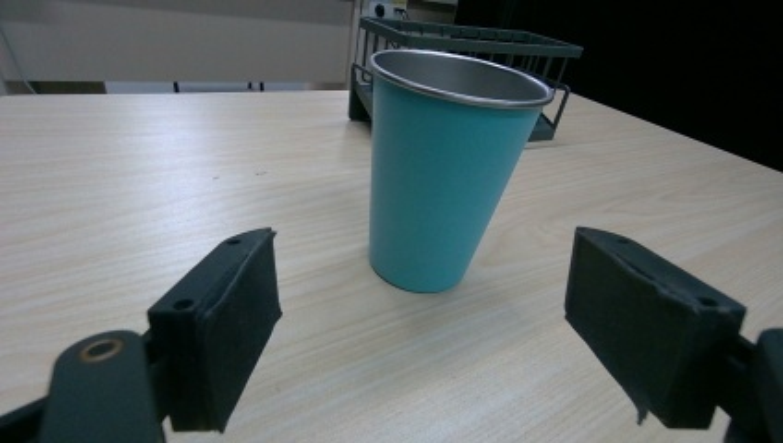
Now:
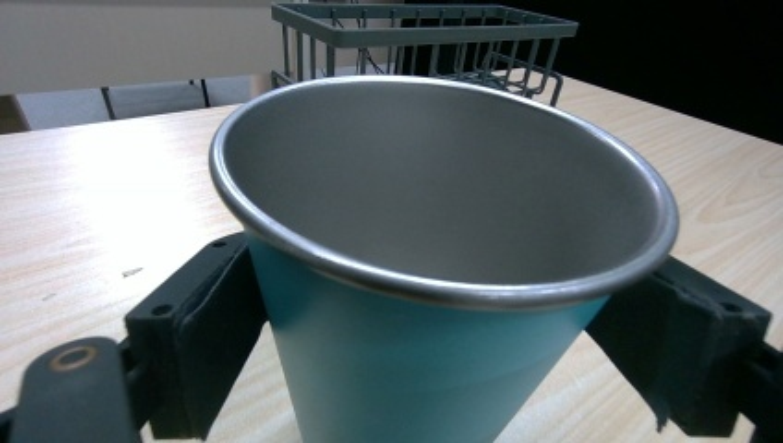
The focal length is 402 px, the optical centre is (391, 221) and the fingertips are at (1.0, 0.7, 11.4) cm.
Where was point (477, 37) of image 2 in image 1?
[505, 50]
